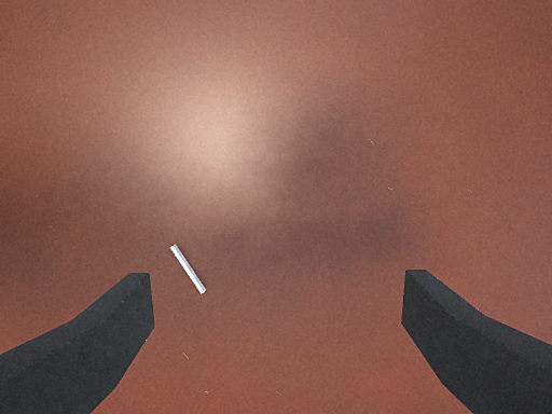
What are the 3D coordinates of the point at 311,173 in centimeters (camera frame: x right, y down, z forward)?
(2.3, -2.3, 21.3)

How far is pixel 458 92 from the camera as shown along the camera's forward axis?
206mm

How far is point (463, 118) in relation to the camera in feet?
0.69

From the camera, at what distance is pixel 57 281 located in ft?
0.73

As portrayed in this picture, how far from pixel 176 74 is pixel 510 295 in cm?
27.8

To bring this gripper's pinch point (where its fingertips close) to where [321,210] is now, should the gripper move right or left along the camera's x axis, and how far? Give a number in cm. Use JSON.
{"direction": "right", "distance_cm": 3.1}

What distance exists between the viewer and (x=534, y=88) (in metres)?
0.21

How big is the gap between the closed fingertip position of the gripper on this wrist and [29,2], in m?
0.23

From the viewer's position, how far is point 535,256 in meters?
0.23

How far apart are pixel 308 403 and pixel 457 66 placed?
0.26 metres

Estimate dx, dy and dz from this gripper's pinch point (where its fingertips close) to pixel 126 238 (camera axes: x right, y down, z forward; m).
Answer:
(-0.103, -0.010, 0.106)

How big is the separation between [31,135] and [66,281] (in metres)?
0.10

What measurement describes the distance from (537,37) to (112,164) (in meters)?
0.28

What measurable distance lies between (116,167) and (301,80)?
0.435 ft

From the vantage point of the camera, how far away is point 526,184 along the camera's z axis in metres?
0.22

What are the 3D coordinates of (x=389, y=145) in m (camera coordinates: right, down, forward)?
(0.075, -0.041, 0.211)

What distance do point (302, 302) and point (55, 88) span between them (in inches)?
8.44

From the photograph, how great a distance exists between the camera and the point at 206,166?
0.21 meters

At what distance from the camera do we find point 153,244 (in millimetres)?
219

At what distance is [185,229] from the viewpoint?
21.8cm

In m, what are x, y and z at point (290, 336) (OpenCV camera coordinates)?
(0.011, 0.095, 0.234)

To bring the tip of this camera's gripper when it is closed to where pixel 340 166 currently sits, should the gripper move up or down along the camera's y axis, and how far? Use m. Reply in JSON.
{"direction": "up", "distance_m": 0.059}
